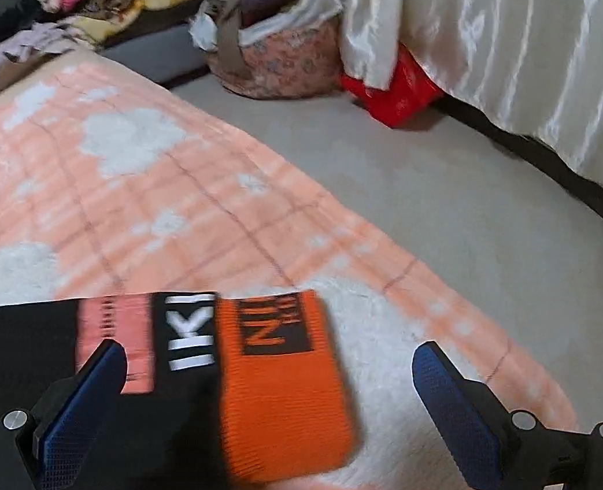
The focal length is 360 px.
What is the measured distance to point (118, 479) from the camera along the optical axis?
10.7 cm

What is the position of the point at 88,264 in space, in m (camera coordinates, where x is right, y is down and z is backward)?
(-0.122, 0.012, -0.178)

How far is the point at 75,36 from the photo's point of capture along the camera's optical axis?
750 mm

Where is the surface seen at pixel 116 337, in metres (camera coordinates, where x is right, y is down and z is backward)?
(-0.087, 0.044, -0.149)

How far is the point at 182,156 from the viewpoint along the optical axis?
9.60 inches

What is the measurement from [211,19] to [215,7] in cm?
7.4

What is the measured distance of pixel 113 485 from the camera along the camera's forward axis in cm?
10.5

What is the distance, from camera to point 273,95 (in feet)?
4.013

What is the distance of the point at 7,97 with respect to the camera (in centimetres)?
41.7

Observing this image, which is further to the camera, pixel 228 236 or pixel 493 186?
pixel 493 186

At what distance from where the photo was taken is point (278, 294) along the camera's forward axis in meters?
0.174

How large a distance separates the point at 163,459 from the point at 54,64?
28.57 inches

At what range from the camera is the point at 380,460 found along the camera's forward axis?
0.124 m

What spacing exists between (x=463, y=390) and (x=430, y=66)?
1.328 meters

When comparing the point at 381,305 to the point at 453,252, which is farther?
the point at 453,252

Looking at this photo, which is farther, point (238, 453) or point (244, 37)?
point (244, 37)

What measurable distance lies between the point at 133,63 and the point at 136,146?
1.206 m
